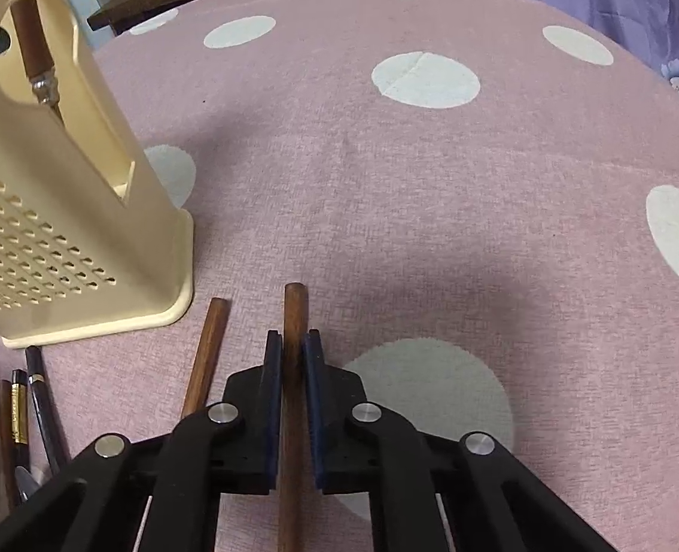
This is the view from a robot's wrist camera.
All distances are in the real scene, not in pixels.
How far is the point at (87, 337) to the point at (278, 499)? -> 4.5 inches.
Tell me by how much the point at (326, 73) is farther from the camera than the point at (201, 293). -> 2.7 inches.
How far does the point at (283, 436) lie from the point of view of this shot? -> 4.7 inches.
Can you tell if the point at (278, 499) is more than 8.3 inches away from the camera? Return a boolean. -> False
